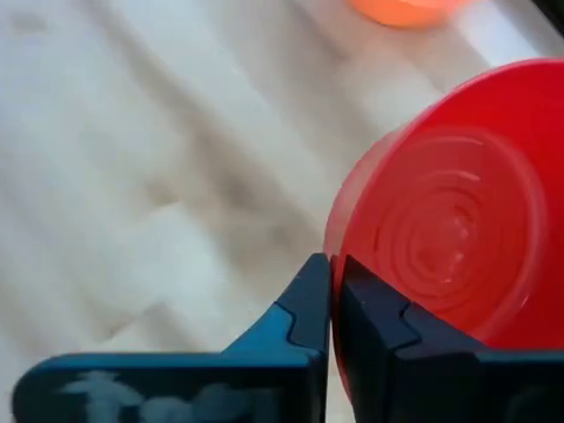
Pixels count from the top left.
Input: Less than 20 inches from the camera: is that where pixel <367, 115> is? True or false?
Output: True
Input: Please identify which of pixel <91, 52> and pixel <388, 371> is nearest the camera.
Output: pixel <388, 371>
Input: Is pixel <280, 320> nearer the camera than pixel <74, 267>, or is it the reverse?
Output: pixel <280, 320>
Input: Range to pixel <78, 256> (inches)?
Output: 9.7
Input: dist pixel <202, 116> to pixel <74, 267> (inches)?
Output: 4.9
